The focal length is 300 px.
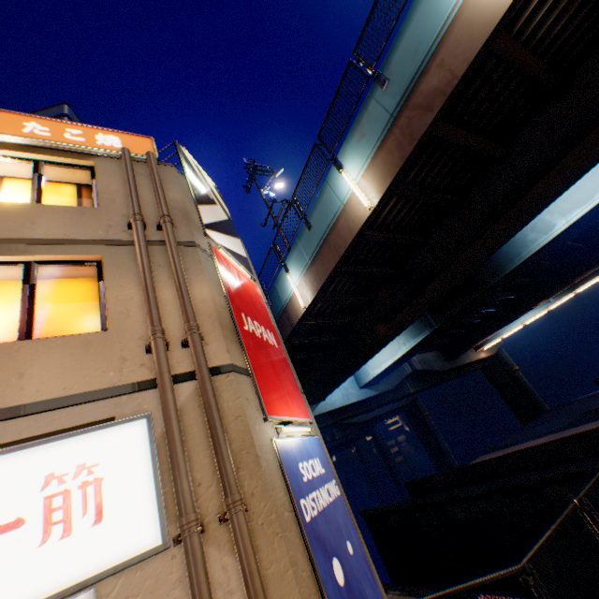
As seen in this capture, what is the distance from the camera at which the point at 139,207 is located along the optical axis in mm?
6117

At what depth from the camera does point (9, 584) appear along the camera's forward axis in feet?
8.97

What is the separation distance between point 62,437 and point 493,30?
981 cm

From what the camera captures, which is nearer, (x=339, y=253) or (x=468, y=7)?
(x=468, y=7)

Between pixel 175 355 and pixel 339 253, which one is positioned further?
pixel 339 253

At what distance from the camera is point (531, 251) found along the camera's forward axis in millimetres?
13047

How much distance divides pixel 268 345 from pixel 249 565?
14.4 feet

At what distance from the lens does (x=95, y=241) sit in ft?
18.5

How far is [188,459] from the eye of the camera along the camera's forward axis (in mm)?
4059

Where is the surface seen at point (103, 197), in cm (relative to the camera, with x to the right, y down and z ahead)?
(-417, -216, 637)

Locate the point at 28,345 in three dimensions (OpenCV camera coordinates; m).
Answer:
(-3.76, 0.64, 4.16)

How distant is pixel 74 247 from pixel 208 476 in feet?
14.9

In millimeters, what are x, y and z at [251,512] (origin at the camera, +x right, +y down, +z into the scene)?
(-637, 2815, 3959)

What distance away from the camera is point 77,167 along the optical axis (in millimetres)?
6797

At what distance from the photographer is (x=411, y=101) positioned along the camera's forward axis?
7.49 m

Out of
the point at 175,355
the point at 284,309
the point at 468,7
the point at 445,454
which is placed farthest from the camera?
the point at 445,454

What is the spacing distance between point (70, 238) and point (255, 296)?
172 inches

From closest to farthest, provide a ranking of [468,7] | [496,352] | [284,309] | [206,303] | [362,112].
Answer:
[206,303] → [468,7] → [362,112] → [284,309] → [496,352]

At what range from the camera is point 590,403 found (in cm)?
2309

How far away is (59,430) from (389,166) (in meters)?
8.83

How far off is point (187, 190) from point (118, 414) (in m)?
6.06

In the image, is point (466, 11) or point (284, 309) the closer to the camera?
point (466, 11)

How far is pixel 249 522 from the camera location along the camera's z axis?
3885 millimetres
